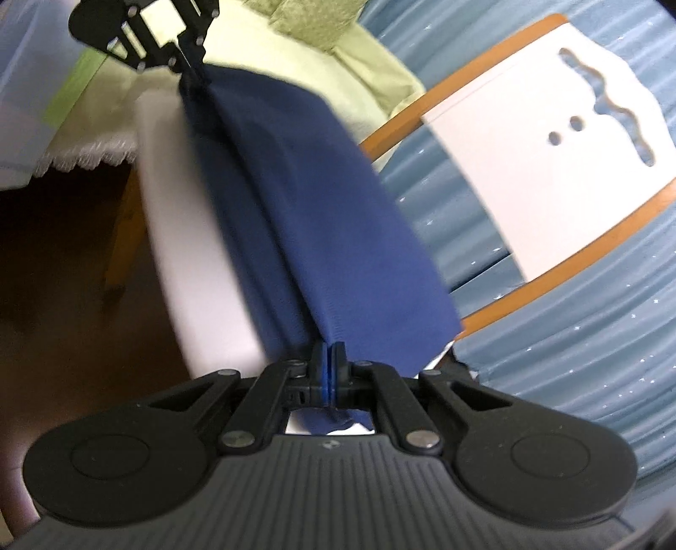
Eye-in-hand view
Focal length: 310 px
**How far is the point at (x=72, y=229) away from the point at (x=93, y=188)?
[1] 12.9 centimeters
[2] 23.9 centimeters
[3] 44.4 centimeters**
1

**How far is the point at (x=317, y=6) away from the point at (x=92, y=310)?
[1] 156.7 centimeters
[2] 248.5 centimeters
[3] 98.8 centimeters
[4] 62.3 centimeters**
3

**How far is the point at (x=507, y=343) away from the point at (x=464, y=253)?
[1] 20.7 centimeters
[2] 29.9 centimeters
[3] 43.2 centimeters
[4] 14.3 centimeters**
3

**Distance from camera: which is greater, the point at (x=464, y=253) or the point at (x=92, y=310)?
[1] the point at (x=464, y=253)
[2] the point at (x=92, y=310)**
1

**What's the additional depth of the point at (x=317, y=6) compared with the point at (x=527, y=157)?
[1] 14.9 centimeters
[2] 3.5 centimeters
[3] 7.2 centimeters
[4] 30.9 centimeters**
4

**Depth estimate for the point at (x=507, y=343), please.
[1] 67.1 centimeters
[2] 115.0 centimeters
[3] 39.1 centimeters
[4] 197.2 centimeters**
2

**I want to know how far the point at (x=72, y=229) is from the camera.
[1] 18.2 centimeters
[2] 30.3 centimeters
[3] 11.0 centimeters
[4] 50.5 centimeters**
4

